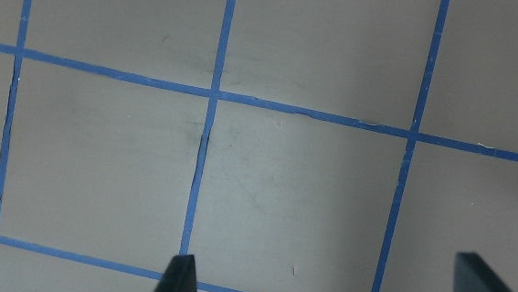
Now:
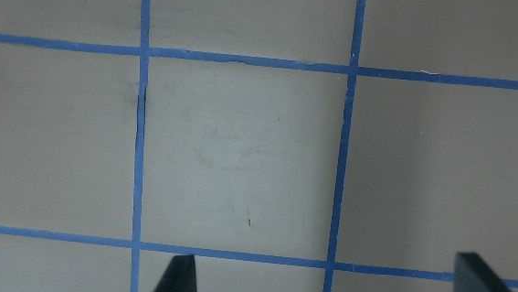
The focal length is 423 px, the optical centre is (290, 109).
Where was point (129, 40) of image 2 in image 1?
[200, 82]
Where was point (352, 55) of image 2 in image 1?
[413, 121]
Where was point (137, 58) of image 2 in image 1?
[206, 99]
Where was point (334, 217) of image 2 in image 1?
[377, 275]
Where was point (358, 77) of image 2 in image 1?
[417, 142]
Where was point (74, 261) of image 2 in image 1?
[113, 290]
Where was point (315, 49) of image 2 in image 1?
[379, 111]
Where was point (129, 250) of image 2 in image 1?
hidden
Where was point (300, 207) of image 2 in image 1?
[345, 261]
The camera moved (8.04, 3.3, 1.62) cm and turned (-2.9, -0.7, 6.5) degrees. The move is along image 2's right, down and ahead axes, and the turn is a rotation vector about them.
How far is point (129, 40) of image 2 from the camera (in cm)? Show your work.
In image 1: (200, 82)
Lens distortion: small
With the camera's turn undone = (200, 82) rotated by (2.9, 0.7, -6.5) degrees = (201, 71)
Disparity in x = 201 - 129 = 72 px
Pixels from centre = 201 - 290 = -89 px
Depth = (focal length * move right - pixels from centre * move ahead) / disparity = (423 * 8.04 - (-89) * 1.62) / 72 = (3400.92 - (-144.18)) / 72 = 3545.1 / 72 = 49.2 cm
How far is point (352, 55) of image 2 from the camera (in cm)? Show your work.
In image 1: (413, 121)
Lens distortion: small
With the camera's turn undone = (413, 121) rotated by (2.9, 0.7, -6.5) degrees = (418, 85)
Disparity in x = 418 - 352 = 66 px
Pixels from centre = 418 - 290 = 128 px
Depth = (focal length * move right - pixels from centre * move ahead) / disparity = (423 * 8.04 - 128 * 1.62) / 66 = (3400.92 - 207.36) / 66 = 3193.56 / 66 = 48.4 cm
